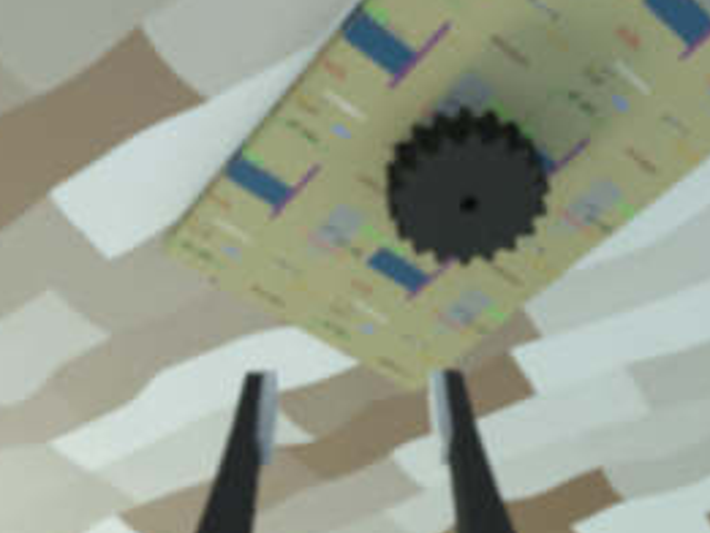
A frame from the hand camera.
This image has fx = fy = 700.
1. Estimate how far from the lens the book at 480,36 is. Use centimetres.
19.4 centimetres
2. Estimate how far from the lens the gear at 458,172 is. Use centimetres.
20.4 centimetres
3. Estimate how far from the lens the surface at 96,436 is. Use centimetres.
32.3 centimetres
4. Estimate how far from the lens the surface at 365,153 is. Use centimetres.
21.9 centimetres
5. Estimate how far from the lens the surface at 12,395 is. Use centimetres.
30.4 centimetres
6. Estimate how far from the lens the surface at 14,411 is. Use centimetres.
31.1 centimetres
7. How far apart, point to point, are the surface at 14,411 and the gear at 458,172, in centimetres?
22.5 centimetres
